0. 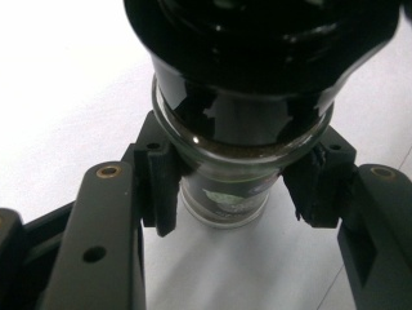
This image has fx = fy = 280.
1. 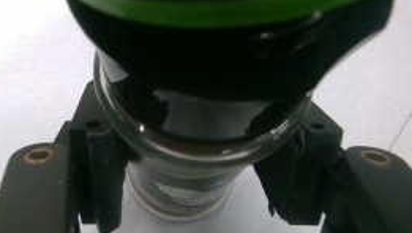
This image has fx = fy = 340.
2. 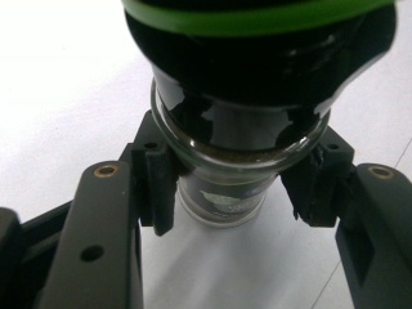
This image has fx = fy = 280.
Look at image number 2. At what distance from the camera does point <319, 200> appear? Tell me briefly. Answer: Approximately 6.3 centimetres.
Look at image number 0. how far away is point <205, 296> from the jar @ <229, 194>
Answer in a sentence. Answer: It's about 6.5 centimetres.
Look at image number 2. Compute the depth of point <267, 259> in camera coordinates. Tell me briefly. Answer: Estimated at 12.2 centimetres.
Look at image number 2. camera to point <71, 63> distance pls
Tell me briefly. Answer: Estimated at 16.6 centimetres.
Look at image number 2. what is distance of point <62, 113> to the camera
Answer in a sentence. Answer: It's roughly 15.1 centimetres from the lens.
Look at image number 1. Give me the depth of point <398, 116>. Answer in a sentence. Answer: The camera is 16.0 centimetres from point <398, 116>.
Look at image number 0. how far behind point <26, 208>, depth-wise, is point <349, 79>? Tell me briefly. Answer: By about 3.0 centimetres.
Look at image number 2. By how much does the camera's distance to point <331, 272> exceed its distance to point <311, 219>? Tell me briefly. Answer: by 5.4 centimetres
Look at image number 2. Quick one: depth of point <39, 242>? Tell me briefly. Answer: 4.7 centimetres.
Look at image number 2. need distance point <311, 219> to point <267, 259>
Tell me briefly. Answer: Roughly 6.4 centimetres in a straight line.
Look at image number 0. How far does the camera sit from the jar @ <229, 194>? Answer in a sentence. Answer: Its depth is about 7.1 centimetres.
